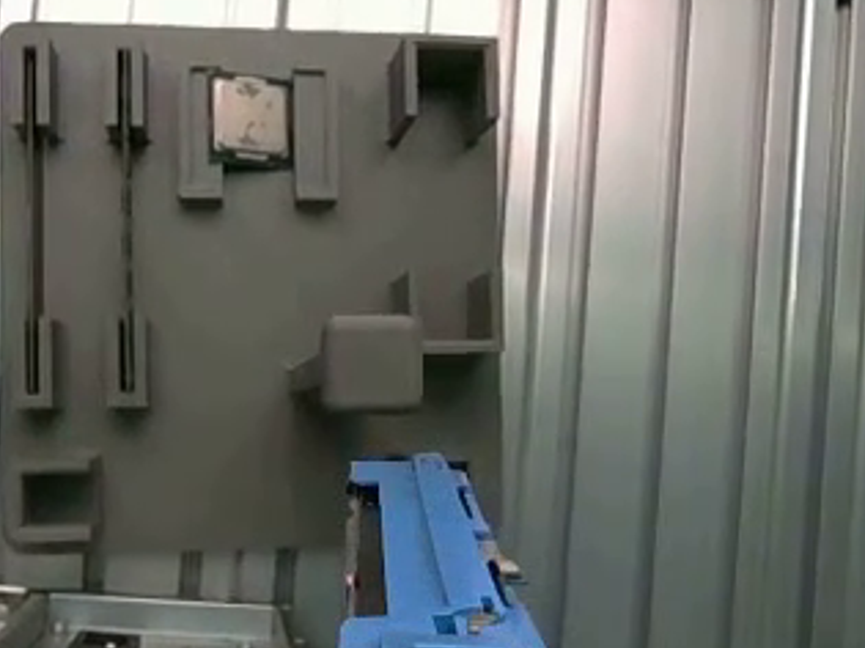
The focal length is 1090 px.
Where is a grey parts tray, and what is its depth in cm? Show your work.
Pixel: (254, 223)
Edges: (248, 31), (248, 547)
Apparent size = 547 - 31 = 516 px
Actual size ~ 21.5 cm
Depth = focal length * actual size / apparent size = 1090 * 21.5 / 516 = 45.4 cm
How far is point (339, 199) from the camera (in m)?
0.458
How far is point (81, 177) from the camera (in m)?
0.442
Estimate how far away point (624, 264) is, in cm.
48.6
